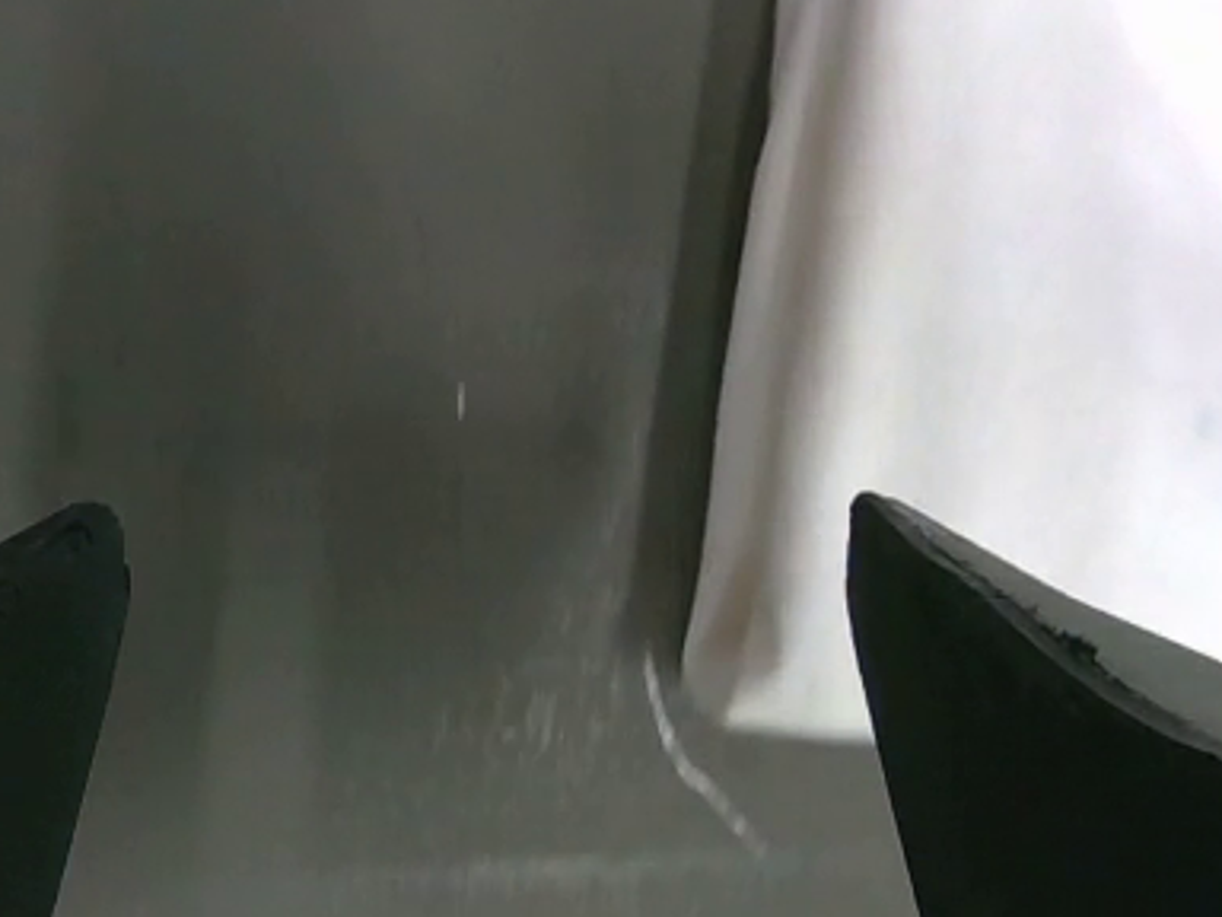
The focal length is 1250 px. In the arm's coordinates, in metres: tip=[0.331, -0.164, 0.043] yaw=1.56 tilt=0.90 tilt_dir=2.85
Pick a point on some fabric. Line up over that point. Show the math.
Fabric: at (1109, 281)
Where the gripper would land: (417, 504)
Gap right in the picture ≈ 0.107 m
Gap up in the picture ≈ 0.032 m
Picture right, in the arm's axes = (cos(yaw), sin(yaw)) = (cos(1.56), sin(1.56)) = (0.011, 1.000)
Picture up, in the arm's axes = (-sin(yaw), cos(yaw)) = (-1.000, 0.011)
Move = gap right × picture right + gap up × picture up = 0.107 × (0.011, 1.000) + 0.032 × (-1.000, 0.011) = (-0.031, 0.107) m
New position = tip + move = (0.331, -0.164) + (-0.031, 0.107) = (0.300, -0.057) m
Distance to move = √((-0.031)² + 0.107²) = 0.111 m
Lined up already (within 0.02 m)? 0.111 ≥ 0.02, so no
